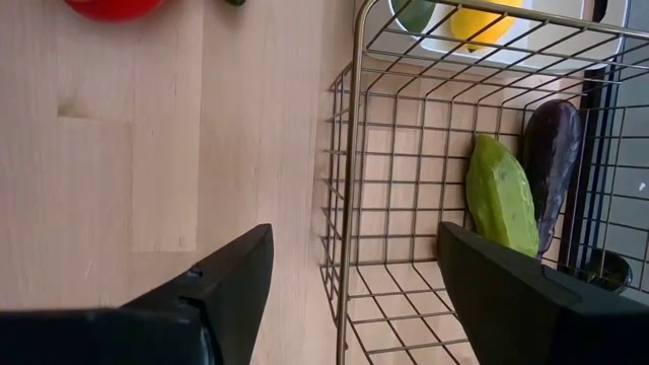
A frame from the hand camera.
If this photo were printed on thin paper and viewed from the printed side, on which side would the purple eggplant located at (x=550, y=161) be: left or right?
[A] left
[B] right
[B] right
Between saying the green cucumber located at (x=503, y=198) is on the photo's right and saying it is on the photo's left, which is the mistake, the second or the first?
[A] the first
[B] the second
[B] the second
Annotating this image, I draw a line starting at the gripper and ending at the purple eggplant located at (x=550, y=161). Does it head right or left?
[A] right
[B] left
[A] right
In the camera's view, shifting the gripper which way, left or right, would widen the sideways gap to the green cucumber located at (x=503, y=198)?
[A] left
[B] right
[A] left
